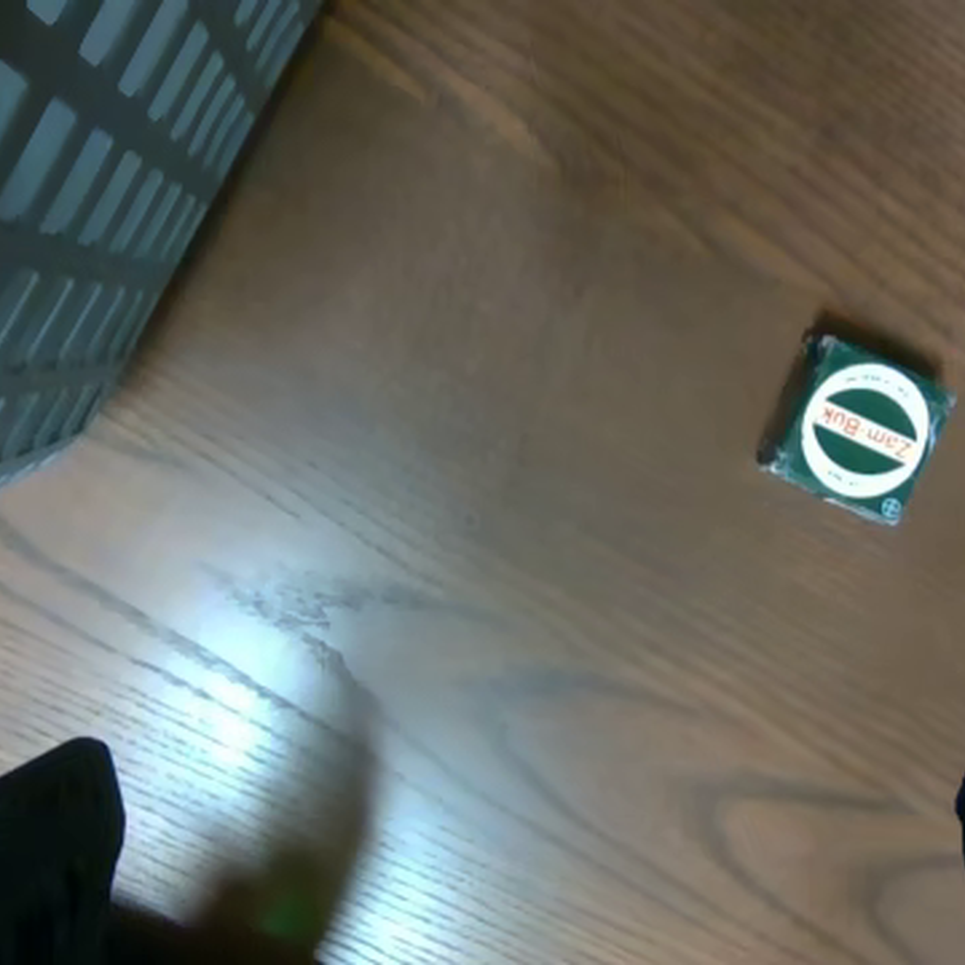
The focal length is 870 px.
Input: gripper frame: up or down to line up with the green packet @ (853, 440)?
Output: Down.
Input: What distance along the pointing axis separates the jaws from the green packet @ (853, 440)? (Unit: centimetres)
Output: 26.4 centimetres.
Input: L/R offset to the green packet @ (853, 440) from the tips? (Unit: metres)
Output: 0.133 metres to the right.
